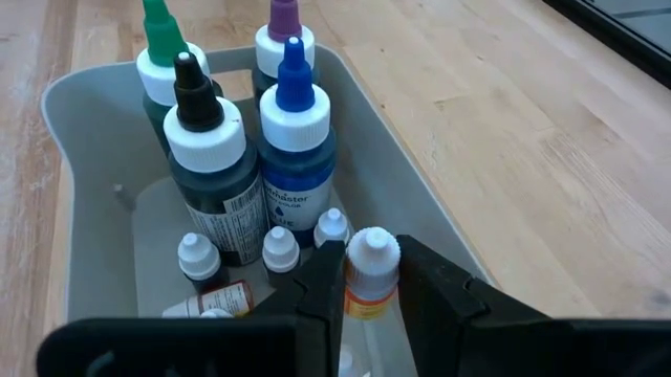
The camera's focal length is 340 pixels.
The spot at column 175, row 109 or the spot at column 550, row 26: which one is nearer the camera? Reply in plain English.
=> the spot at column 175, row 109
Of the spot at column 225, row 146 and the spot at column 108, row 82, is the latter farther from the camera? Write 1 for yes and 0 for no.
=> 1
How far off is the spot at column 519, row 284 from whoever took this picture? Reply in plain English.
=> Roughly 19.8 cm.
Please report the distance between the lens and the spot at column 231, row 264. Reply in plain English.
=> About 18.2 cm.
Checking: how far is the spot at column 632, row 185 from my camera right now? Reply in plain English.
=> Roughly 25.4 cm from the viewpoint.
